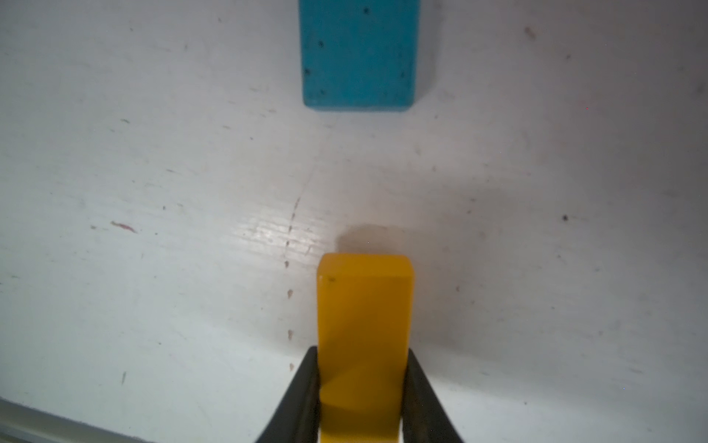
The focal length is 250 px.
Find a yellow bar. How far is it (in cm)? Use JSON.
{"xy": [365, 285], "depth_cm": 7.2}
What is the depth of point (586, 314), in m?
0.090
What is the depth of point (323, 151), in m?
0.082
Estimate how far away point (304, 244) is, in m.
0.092
